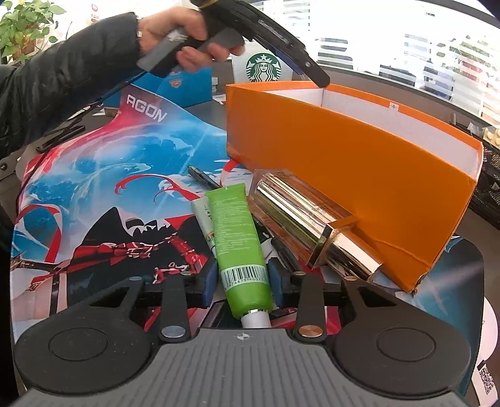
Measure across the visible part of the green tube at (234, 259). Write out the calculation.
True size ≈ 2.6 cm
Edge pixels: (218, 264), (262, 253)
Apparent size = √((262 - 218)² + (264 - 253)²) = 45 px
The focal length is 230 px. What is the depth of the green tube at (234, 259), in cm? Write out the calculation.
Depth = focal length · true size / apparent size = 230 · 2.6 / 45 = 13.3 cm
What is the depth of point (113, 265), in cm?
17.2
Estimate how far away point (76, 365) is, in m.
0.034
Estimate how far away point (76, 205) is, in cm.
24.1
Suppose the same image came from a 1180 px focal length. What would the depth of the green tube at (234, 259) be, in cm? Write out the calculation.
Depth = focal length · true size / apparent size = 1180 · 2.6 / 45 = 68.2 cm
